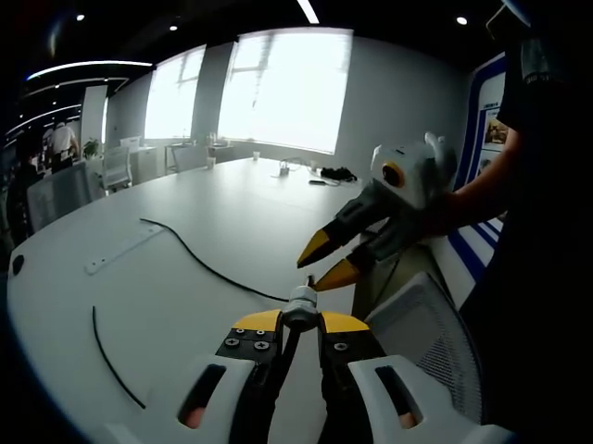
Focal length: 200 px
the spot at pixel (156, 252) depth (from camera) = 0.42m
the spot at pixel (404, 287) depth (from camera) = 0.28m
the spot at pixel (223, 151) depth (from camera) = 2.62m
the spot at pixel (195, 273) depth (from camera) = 0.39m
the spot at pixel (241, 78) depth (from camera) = 2.34m
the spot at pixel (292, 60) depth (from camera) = 2.01m
